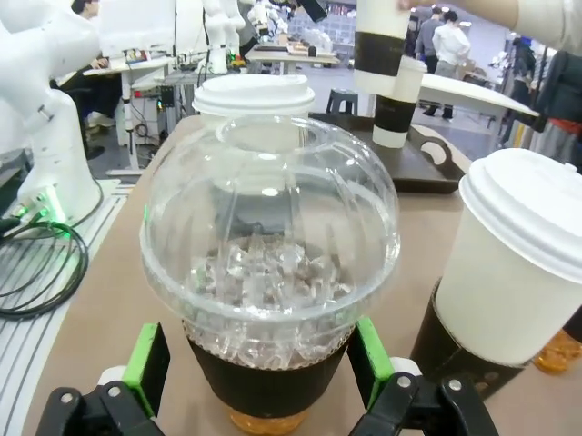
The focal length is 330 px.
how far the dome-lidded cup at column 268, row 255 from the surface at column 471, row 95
Best guess: 197.9 cm.
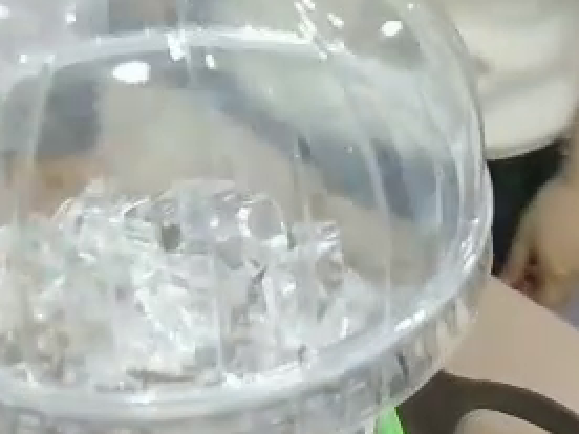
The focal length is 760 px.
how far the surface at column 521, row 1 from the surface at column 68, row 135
Best guess: 47.2 cm.
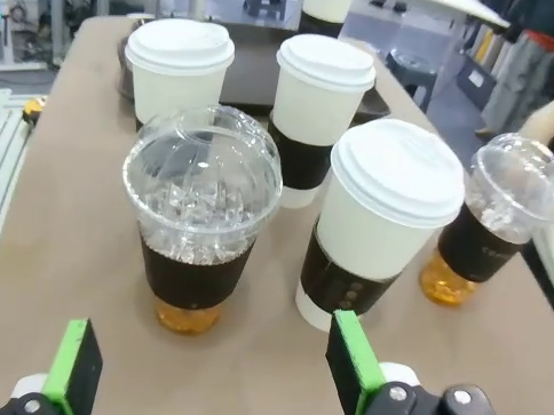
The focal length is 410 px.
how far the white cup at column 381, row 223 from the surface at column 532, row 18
Best guess: 273.9 cm.
